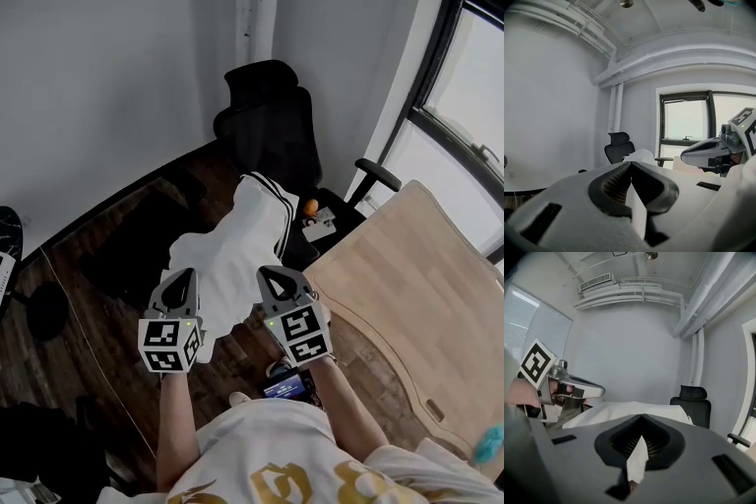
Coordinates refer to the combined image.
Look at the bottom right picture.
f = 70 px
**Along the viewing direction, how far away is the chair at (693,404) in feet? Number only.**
2.0

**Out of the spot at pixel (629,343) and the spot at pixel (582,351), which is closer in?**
spot at pixel (629,343)

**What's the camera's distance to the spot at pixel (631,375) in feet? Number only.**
5.2

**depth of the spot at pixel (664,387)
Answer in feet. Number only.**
4.7

